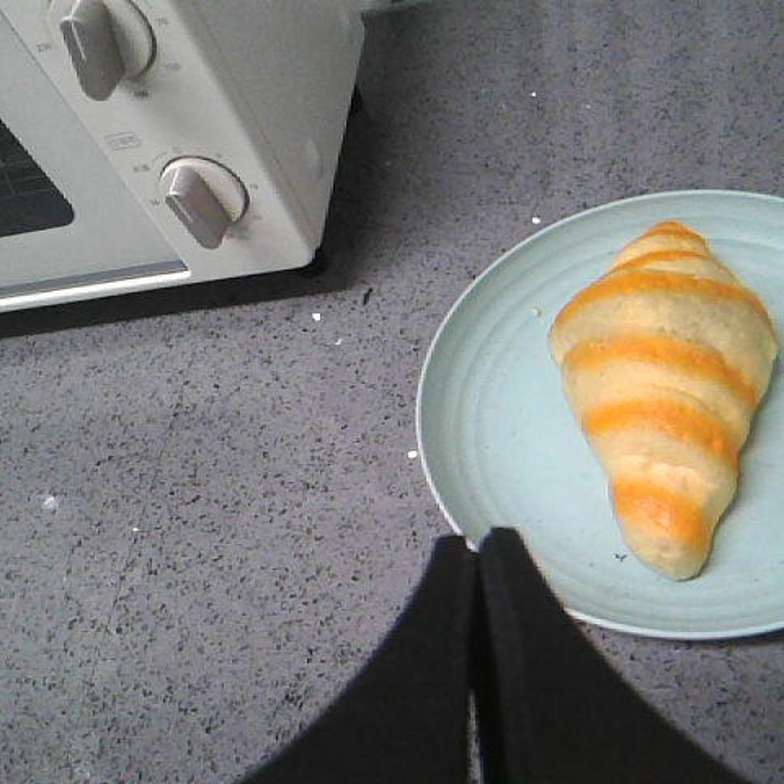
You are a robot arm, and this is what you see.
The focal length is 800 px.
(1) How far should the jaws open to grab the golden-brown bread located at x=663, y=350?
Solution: 74 mm
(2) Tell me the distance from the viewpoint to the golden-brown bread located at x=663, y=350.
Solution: 283 mm
